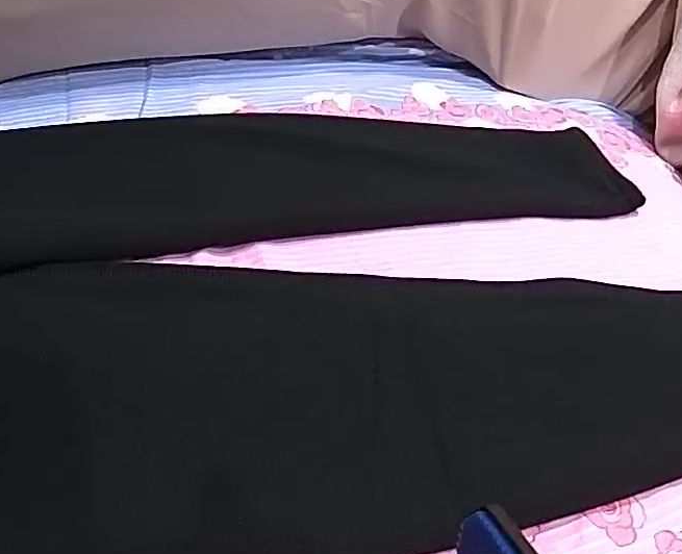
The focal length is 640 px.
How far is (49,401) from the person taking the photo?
232 mm

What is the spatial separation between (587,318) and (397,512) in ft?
0.567

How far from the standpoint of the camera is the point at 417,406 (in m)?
0.268

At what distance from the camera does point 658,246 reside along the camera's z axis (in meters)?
0.459

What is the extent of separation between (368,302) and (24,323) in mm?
159

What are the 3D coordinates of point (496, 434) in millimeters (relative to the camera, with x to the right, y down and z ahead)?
(68, 64, 266)

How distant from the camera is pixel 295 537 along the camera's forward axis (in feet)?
0.694

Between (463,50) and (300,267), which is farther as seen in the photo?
(463,50)

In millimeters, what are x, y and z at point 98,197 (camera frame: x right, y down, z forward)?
(-137, -48, 353)

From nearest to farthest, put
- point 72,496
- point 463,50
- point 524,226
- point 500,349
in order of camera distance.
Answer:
1. point 72,496
2. point 500,349
3. point 524,226
4. point 463,50

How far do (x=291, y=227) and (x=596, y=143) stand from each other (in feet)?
1.113

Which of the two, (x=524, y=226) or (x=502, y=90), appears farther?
(x=502, y=90)

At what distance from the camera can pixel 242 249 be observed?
35.9cm

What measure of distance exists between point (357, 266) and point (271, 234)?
5.2cm

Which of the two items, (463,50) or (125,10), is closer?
(125,10)

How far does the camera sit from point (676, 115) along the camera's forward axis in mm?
593

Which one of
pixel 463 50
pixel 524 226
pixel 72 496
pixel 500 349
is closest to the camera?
pixel 72 496

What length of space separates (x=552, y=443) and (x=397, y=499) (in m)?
0.082

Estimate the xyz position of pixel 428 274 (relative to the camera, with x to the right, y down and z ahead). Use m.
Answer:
(0.051, -0.002, 0.373)

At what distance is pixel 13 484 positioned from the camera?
0.655 ft

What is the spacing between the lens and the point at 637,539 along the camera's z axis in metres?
0.244

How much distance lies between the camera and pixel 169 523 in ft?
0.669

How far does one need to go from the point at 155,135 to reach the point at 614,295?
1.015 feet
